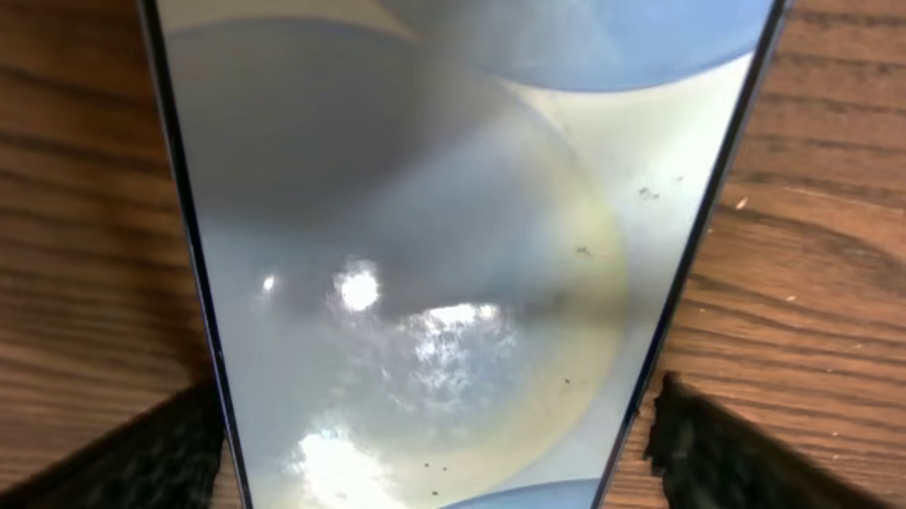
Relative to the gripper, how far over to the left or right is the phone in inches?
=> 0.2 inches to the right
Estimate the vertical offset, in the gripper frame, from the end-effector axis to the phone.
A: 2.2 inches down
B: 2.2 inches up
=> B
